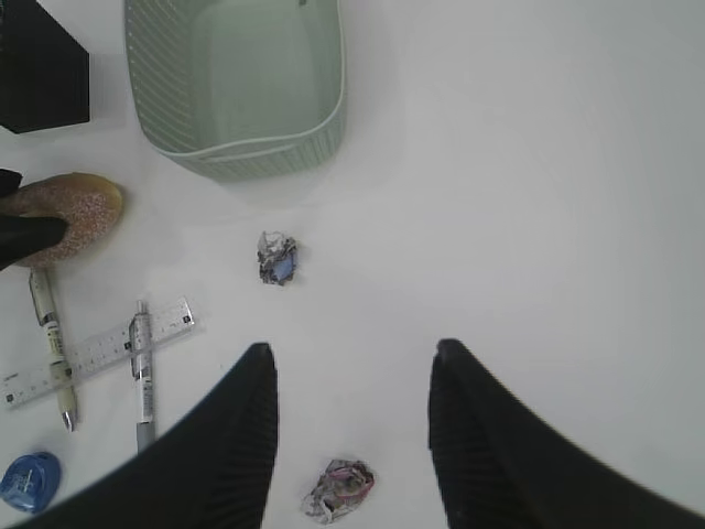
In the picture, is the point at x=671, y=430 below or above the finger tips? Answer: below
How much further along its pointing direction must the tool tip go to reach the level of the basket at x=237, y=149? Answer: roughly 0.266 metres
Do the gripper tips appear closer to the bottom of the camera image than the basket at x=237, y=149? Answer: yes
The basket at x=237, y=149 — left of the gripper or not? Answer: yes
